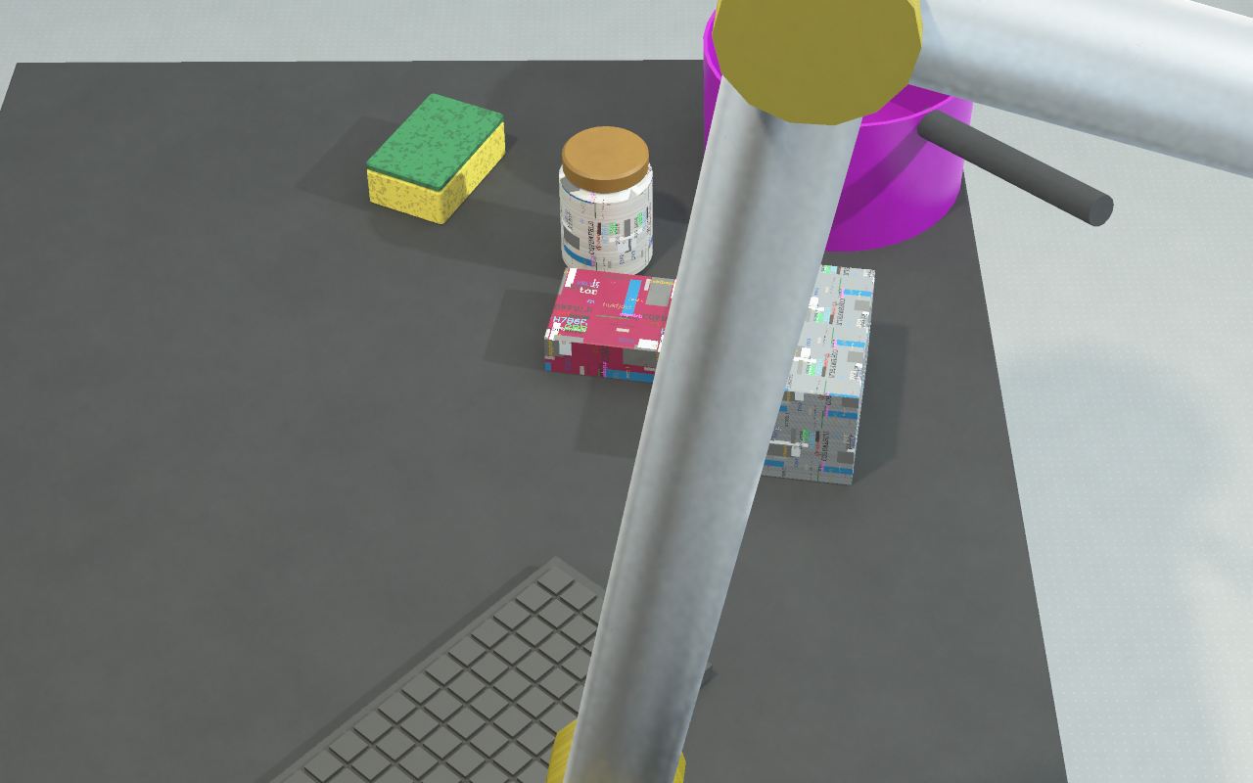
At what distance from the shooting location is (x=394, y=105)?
174.9 centimetres

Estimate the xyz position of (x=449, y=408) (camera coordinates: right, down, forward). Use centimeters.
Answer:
(-11.9, 1.2, 150.1)

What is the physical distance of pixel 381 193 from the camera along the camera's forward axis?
5.404ft

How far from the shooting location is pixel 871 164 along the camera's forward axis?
1560 mm

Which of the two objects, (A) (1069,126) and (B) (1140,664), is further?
(B) (1140,664)

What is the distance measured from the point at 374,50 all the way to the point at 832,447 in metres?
1.90

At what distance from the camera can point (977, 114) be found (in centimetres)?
306.1

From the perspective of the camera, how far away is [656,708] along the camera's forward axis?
103.0 centimetres

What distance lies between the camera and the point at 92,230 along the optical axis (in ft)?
5.38

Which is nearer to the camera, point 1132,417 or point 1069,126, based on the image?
point 1069,126

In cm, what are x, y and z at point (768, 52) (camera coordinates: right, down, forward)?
(4.8, -11.5, 75.7)

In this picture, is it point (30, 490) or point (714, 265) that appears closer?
point (714, 265)

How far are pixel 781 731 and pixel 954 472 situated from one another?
24.4cm

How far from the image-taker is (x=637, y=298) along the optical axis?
1.53 metres

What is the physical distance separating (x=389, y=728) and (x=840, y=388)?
0.35 meters

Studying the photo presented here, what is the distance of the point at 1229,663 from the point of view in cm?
235.9

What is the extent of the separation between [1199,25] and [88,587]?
0.85 meters

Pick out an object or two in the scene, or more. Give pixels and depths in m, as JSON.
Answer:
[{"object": "jar", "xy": [606, 202], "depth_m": 1.536}]
